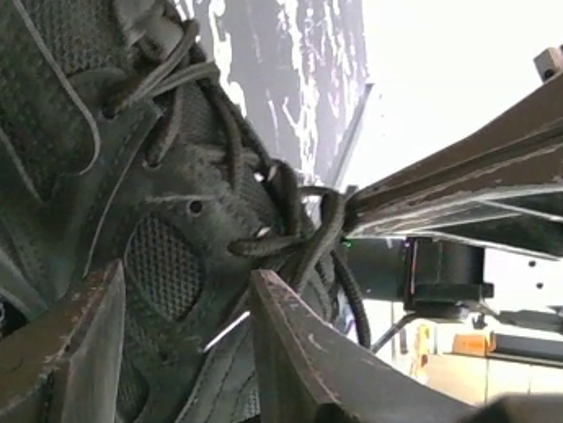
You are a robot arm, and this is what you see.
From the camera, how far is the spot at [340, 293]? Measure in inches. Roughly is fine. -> 8 inches
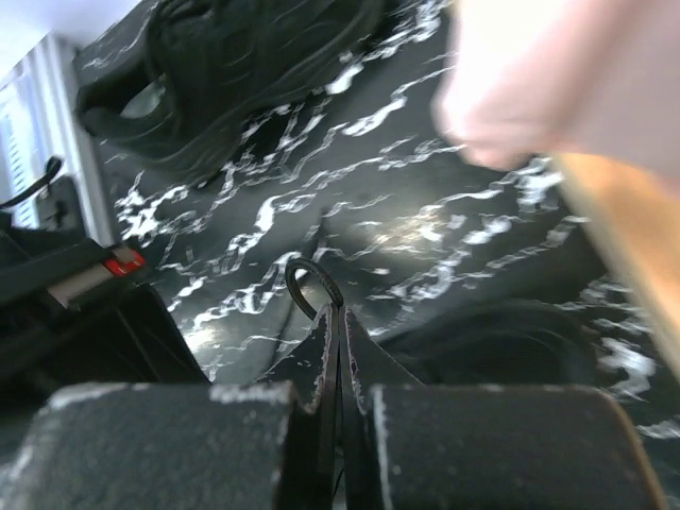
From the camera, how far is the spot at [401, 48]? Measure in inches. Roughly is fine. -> 13 inches
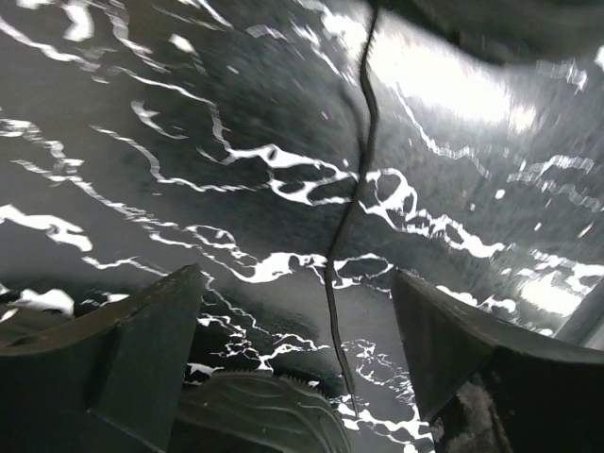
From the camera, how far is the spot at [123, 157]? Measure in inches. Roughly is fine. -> 7 inches
